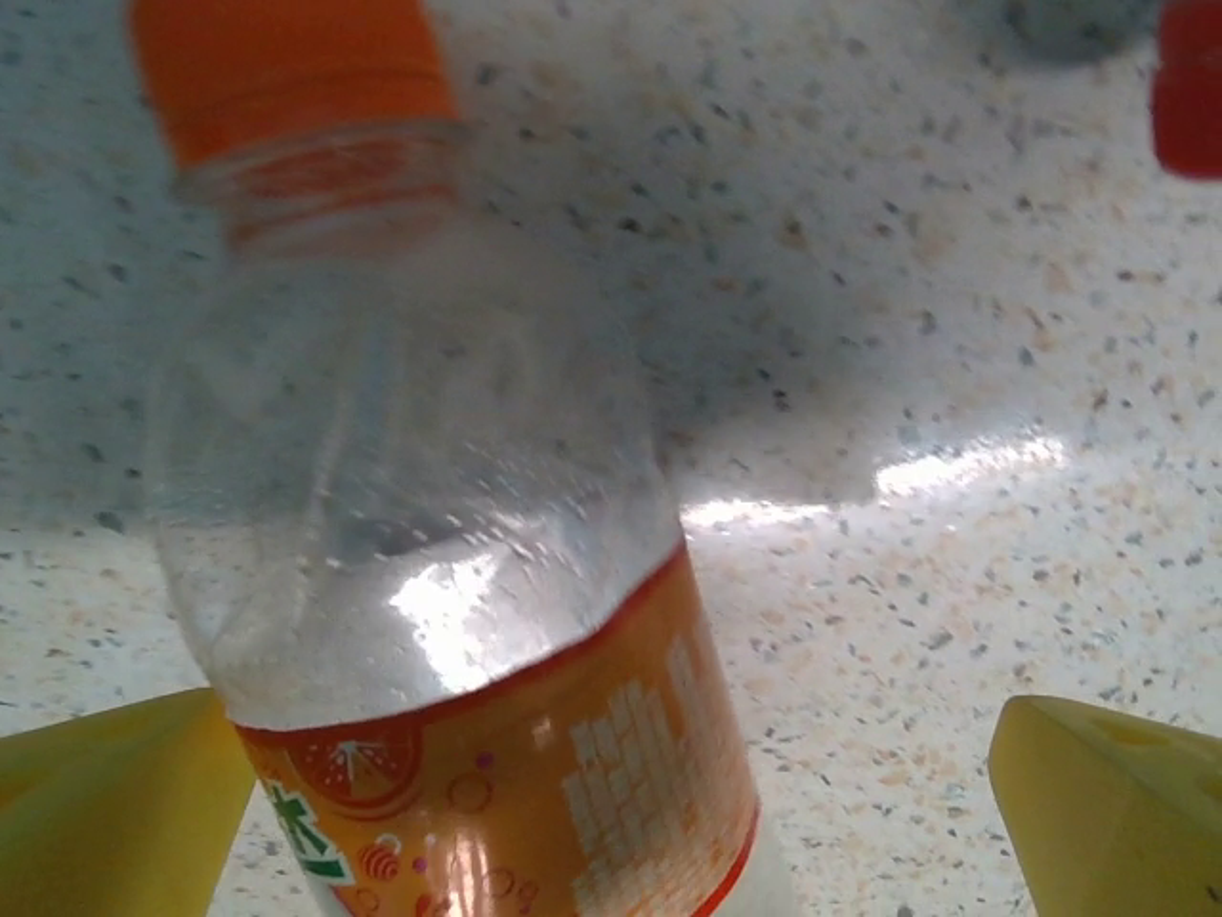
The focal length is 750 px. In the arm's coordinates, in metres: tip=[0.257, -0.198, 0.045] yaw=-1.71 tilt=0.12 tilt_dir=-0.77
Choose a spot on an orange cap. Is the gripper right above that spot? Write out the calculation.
Orange cap: pixel (239, 71)
Where the gripper would land: (620, 730)
Offset right in the picture ≈ -0.035 m
Offset up in the picture ≈ 0.074 m
Picture right, in the arm's axes = (cos(yaw), sin(yaw)) = (cos(-1.71), sin(-1.71)) = (-0.139, -0.990)
Picture up, in the arm's axes = (-sin(yaw), cos(yaw)) = (0.990, -0.139)
Move = offset right × picture right + offset up × picture up = -0.035 × (-0.139, -0.990) + 0.074 × (0.990, -0.139) = (0.078, 0.024) m
Goal = tip + move = (0.257, -0.198) + (0.078, 0.024) = (0.335, -0.174) m
Length of the move = √(0.078² + 0.024²) = 0.082 m
Lined up (within 0.02 m)? 0.082 ≥ 0.02, so no
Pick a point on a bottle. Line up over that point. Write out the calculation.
Bottle: pixel (422, 553)
Where the gripper would land: (620, 730)
Offset right in the picture ≈ -0.022 m
Offset up in the picture ≈ 0.027 m
Picture right, in the arm's axes = (cos(yaw), sin(yaw)) = (cos(-1.71), sin(-1.71)) = (-0.139, -0.990)
Picture up, in the arm's axes = (-sin(yaw), cos(yaw)) = (0.990, -0.139)
Move = offset right × picture right + offset up × picture up = -0.022 × (-0.139, -0.990) + 0.027 × (0.990, -0.139) = (0.030, 0.018) m
Goal = tip + move = (0.257, -0.198) + (0.030, 0.018) = (0.287, -0.180) m
Length of the move = √(0.030² + 0.018²) = 0.035 m
Lined up before the move (within 0.02 m)? 0.035 ≥ 0.02, so no
